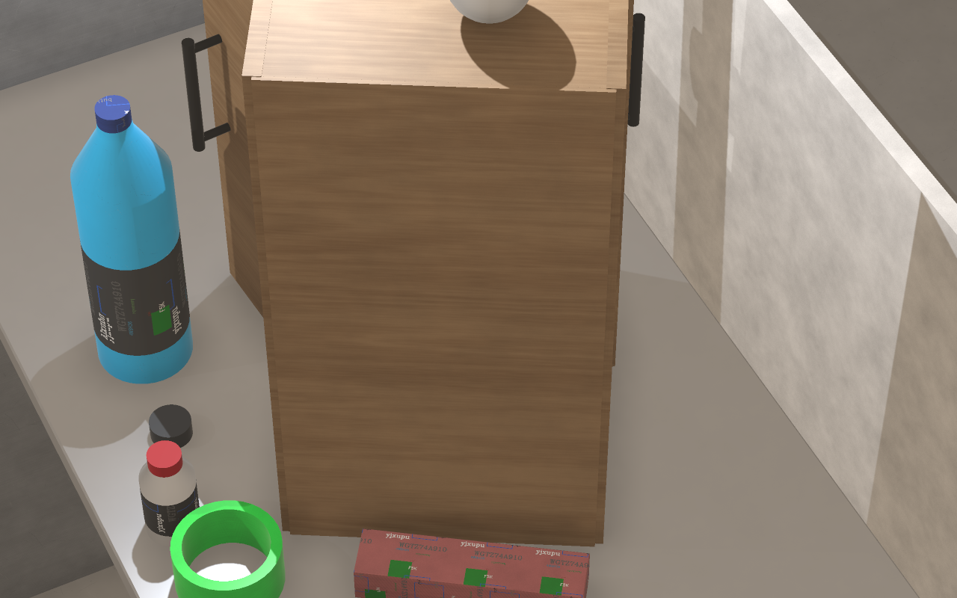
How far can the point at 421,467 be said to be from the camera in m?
2.415

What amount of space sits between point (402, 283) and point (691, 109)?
2.536 ft

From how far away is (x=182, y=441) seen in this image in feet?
8.381

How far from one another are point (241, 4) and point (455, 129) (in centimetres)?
32.0

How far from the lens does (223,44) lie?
2435 mm

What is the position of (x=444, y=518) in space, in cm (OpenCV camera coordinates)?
(-2.9, 19.0, 246.6)

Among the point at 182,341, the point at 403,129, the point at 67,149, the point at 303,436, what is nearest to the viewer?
the point at 403,129

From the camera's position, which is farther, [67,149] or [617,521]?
[67,149]

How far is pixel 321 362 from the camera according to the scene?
2.318 meters

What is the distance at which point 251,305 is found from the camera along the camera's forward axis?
2.673 m

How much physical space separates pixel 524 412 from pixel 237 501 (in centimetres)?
28.0

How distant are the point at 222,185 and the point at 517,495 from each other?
41.5 cm

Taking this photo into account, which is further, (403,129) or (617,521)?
(617,521)

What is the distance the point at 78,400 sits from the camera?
259.7 cm

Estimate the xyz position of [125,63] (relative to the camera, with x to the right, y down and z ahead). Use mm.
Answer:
(-357, -238, 2889)

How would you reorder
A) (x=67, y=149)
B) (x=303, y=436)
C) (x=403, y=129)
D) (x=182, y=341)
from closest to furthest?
(x=403, y=129)
(x=303, y=436)
(x=182, y=341)
(x=67, y=149)

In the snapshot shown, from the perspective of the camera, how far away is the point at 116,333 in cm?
256.1

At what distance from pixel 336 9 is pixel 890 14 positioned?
2139mm

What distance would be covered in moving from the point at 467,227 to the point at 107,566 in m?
1.424

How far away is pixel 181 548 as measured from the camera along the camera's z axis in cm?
242.6

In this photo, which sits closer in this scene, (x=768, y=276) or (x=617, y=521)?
(x=617, y=521)

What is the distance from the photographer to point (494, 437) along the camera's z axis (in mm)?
2380

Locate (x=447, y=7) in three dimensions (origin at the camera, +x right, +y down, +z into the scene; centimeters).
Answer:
(-2.3, -21.8, 213.3)
